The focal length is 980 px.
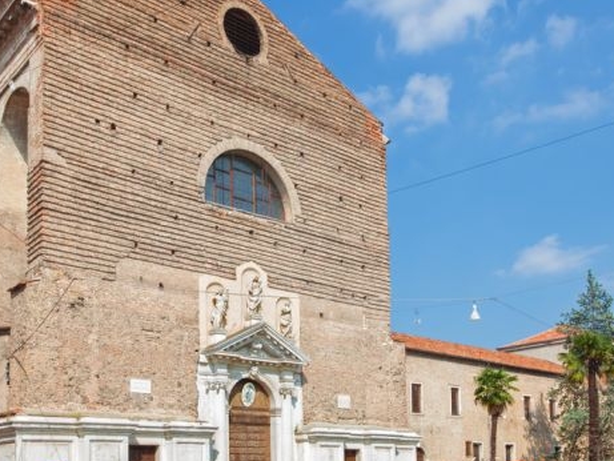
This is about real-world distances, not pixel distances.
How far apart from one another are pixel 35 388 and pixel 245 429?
826cm

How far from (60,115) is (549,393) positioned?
33.6m

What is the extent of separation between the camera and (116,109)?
96.2 ft

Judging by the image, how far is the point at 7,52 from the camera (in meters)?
30.0

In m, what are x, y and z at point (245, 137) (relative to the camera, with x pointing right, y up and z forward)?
(-2.13, 3.21, 34.01)

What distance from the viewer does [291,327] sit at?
110 feet

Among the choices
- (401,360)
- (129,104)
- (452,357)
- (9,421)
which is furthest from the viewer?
(452,357)

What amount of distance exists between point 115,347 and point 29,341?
265cm

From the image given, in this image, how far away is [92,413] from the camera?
86.5 feet

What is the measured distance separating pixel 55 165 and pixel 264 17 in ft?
40.5

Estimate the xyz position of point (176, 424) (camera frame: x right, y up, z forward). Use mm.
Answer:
(-3816, -5668, 28294)

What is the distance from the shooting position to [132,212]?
1140 inches

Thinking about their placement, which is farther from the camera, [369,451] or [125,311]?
[369,451]

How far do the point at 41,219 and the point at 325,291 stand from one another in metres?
12.3

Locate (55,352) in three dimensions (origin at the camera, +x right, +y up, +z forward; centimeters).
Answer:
(-678, -328, 2598)

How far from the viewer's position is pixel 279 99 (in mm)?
35805

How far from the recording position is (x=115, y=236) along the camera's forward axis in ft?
92.6

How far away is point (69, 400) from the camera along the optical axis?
26.0 metres

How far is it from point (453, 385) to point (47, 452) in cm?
2411

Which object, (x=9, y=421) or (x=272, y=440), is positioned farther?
(x=272, y=440)

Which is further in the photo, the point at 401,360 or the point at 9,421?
the point at 401,360

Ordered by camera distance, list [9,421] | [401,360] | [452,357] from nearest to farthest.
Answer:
[9,421]
[401,360]
[452,357]

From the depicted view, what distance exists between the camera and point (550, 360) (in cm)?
6415
